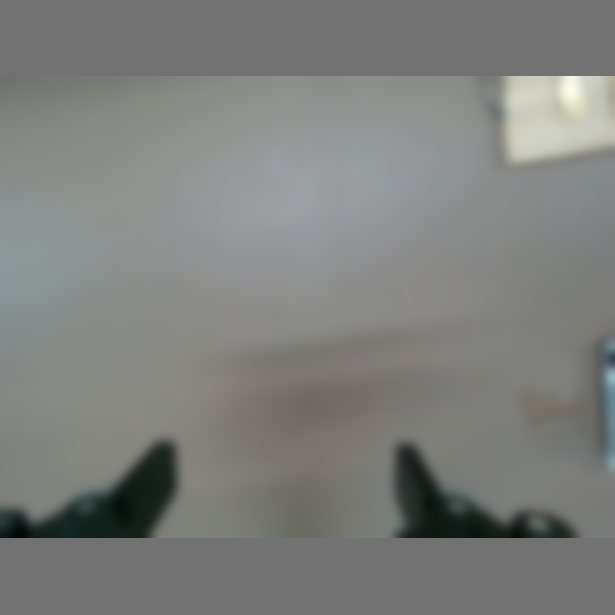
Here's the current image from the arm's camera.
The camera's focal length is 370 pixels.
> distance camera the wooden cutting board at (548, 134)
49.1 cm
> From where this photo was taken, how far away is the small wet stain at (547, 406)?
54.8 cm
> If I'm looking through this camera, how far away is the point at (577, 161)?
49.9 cm
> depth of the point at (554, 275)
52.1 cm
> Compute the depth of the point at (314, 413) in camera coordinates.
56.6 cm
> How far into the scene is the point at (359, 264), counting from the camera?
53.2 cm
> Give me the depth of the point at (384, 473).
57.4 cm
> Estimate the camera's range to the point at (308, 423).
56.8 cm
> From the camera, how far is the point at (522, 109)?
48.9 cm
